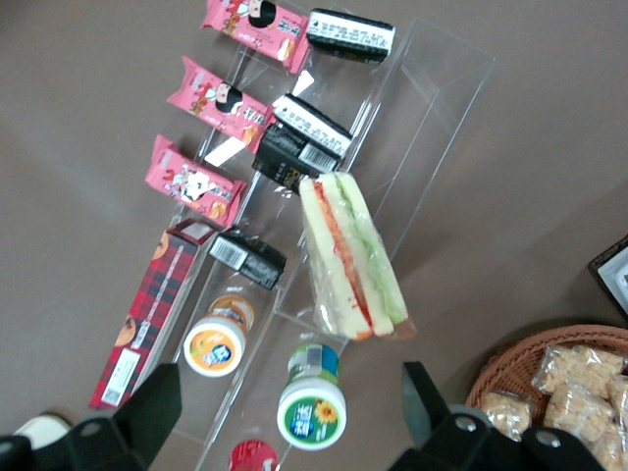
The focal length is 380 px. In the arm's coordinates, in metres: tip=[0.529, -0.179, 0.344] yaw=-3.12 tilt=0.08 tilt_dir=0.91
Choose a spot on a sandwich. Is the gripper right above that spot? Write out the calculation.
Sandwich: pixel (360, 303)
Spot straight below the gripper: (316, 267)
Gap right in the image ≈ 0.033 m
Gap up in the image ≈ -0.015 m
Image right, in the arm's axes = (cos(yaw), sin(yaw)) = (cos(-3.12), sin(-3.12)) = (-1.000, -0.022)
Image up, in the arm's axes = (-sin(yaw), cos(yaw)) = (0.022, -1.000)
Move = gap right × image right + gap up × image up = 0.033 × (-1.000, -0.022) + (-0.015) × (0.022, -1.000) = (-0.033, 0.014) m
Goal = tip + move = (0.529, -0.179) + (-0.033, 0.014) = (0.496, -0.165) m
Distance to move = √((-0.033)² + 0.014²) = 0.036 m
Lined up (within 0.02 m)? 0.036 ≥ 0.02, so no
